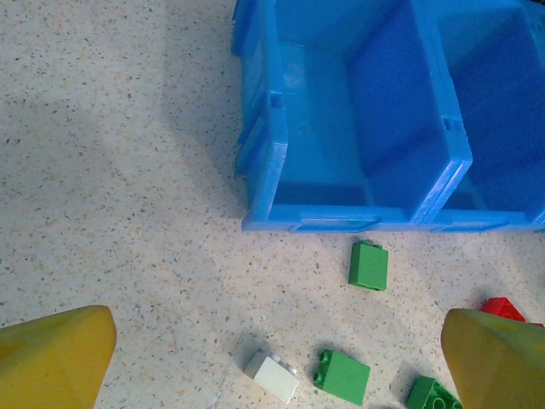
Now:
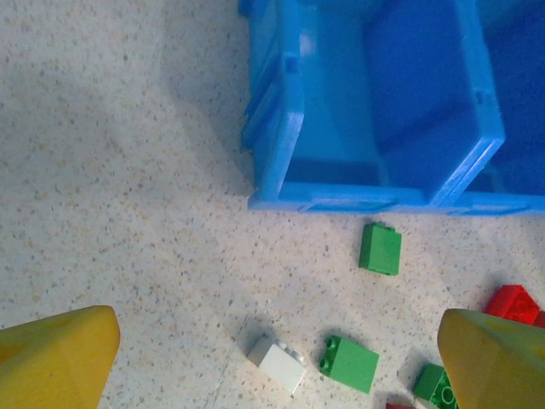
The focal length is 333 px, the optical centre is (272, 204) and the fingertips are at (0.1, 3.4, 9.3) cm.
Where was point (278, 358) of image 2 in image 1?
[272, 370]
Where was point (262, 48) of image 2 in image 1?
[252, 84]
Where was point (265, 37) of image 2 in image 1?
[254, 75]
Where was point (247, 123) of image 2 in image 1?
[240, 151]
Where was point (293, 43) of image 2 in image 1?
[276, 81]
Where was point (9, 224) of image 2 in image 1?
[22, 248]
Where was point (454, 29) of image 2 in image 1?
[422, 65]
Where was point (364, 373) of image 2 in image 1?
[356, 386]
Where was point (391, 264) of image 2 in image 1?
[379, 280]
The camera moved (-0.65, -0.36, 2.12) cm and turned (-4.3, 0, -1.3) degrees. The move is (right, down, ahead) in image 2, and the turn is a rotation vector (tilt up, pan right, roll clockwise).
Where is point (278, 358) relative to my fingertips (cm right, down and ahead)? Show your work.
Same point in image 1: (272, 370)
Lens distortion: small
Without the rotation = (272, 370) rotated by (4.3, 0, 1.3) degrees = (269, 340)
Shift in y = 340 − 358 = -18 px
Pixels from centre = 340 − 204 = 136 px
Depth = (focal length × move down − pixels from centre × move ahead) ÷ shift = (333 × (-0.36) − 136 × 2.12) ÷ (-18) = (-119.88 − 288.32) ÷ (-18) = -408.2 ÷ (-18) = 22.7 cm
Right of the camera = (x − centre x) × depth ÷ focal length = (278 − 272) × 22.7 ÷ 333 = 0.4 cm
Down from the camera = (y − centre y) × depth ÷ focal length = (358 − 204) × 22.7 ÷ 333 = 10.5 cm
Offset = (right, down, depth) − fingertips = (0.4, 10.5, 22.7) − (0.1, 3.4, 9.3) = (0.3, 7.1, 13.4) cm
Between the fingers? no
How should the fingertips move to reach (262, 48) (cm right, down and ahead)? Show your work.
Same point in image 1: (252, 84)
Lens distortion: small
Without the rotation = (252, 84) rotated by (4.3, 0, 1.3) degrees = (254, 54)
Shift in x = 254 − 262 = -8 px, too small to triangulate
Estimated depth ≈ 25.6 cm
Right of the camera = (x − centre x) × depth ÷ focal length = (262 − 272) × 25.6 ÷ 333 = -0.8 cm
Down from the camera = (y − centre y) × depth ÷ focal length = (48 − 204) × 25.6 ÷ 333 = -12.0 cm
Offset = (right, down, depth) − fingertips = (-0.8, -12.0, 25.6) − (0.1, 3.4, 9.3) = (-0.9, -15.4, 16.3) cm
Between the fingers? no
